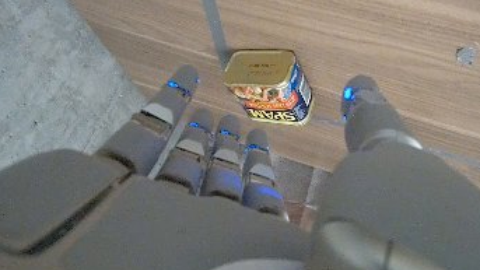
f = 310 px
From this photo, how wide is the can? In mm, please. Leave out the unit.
101

